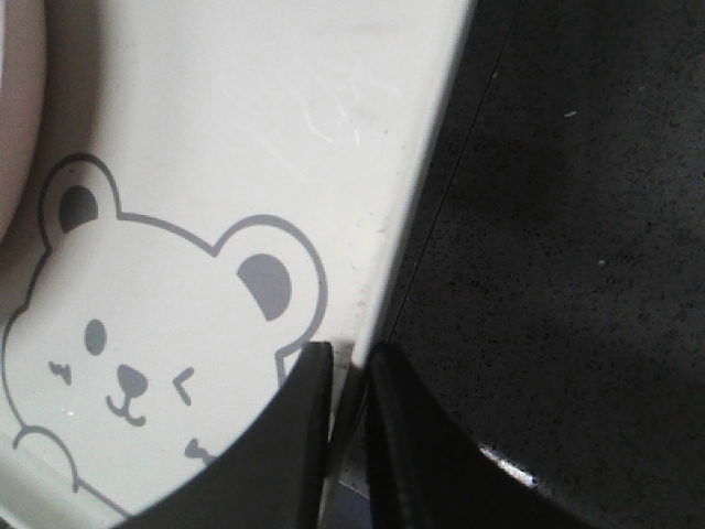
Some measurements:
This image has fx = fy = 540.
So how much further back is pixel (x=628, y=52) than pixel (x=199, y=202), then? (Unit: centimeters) 9.0 centimetres
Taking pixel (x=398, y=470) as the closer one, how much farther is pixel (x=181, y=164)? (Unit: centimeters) 7.8 centimetres
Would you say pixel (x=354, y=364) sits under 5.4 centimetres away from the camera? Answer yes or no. No
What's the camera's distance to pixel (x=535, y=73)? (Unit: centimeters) 25.2 centimetres
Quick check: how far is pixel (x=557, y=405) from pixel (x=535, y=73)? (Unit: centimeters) 14.7 centimetres
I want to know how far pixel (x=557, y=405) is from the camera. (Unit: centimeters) 22.3 centimetres
